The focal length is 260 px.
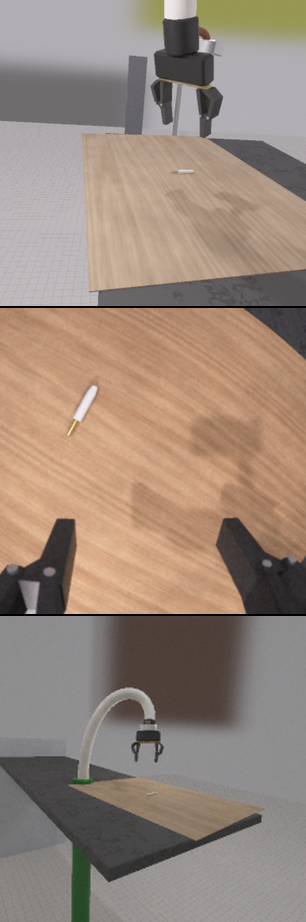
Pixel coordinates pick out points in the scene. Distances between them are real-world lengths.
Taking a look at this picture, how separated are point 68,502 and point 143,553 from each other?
0.096m

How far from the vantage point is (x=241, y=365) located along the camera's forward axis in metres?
0.260

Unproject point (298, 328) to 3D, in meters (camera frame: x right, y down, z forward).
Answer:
(0.194, -0.165, 0.268)

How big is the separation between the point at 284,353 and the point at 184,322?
0.415 ft

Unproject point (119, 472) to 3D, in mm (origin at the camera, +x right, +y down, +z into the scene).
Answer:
(-33, 11, 252)

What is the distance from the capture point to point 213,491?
10.47 inches

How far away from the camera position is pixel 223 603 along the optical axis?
281 millimetres

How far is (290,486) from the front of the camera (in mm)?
278

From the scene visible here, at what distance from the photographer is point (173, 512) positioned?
262 mm

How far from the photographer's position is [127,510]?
0.256m

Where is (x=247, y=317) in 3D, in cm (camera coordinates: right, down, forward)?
(11.5, -16.3, 25.7)

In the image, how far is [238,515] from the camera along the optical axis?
27.2cm

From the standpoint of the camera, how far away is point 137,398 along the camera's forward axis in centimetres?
24.9

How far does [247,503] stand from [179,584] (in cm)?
11.8

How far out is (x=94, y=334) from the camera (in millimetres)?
238
